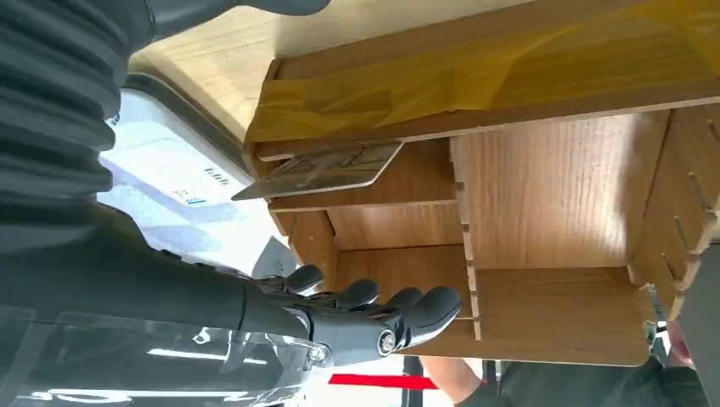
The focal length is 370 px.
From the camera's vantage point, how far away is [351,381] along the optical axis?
156.2cm

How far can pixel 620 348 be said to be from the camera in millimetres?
213

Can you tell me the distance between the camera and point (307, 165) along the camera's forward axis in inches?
6.01

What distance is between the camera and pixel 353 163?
0.465 ft

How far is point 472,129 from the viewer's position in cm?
14.8

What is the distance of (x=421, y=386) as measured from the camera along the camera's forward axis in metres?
1.444

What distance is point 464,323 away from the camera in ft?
0.816

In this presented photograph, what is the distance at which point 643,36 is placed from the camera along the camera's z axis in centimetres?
14.1

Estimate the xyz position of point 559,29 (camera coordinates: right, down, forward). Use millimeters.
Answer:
(84, -75, 154)

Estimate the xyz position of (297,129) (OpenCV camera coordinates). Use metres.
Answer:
(-0.030, -0.037, 0.176)

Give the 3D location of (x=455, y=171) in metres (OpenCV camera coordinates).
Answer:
(0.042, -0.015, 0.162)

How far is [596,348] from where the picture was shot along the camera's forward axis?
0.217 metres
